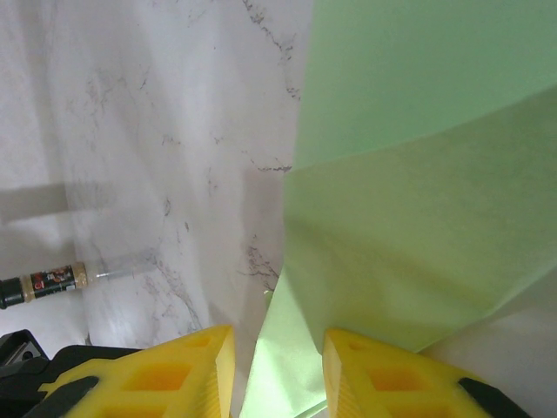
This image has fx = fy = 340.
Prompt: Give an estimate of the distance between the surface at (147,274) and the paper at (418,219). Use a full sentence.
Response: As the crow flies, the surface at (147,274) to the paper at (418,219) is 21.9cm.

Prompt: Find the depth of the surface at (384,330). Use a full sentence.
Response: Seen from the camera, the surface at (384,330) lies at a depth of 8.0cm.

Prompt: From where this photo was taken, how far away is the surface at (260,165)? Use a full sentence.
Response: From the lens, the surface at (260,165) is about 11.5cm away.

